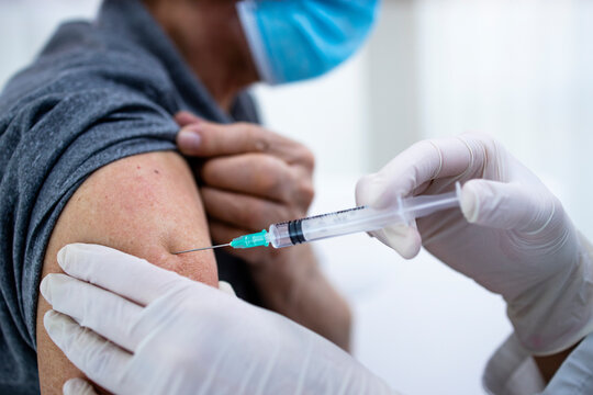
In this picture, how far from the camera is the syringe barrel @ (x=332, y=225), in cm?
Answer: 30.8
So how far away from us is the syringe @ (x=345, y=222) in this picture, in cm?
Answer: 30.4
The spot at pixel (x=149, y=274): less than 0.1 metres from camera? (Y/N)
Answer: N.
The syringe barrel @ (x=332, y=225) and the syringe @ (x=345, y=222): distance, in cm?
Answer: 0.8
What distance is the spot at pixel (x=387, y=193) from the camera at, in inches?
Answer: 11.3
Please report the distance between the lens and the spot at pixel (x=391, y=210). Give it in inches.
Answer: 11.6
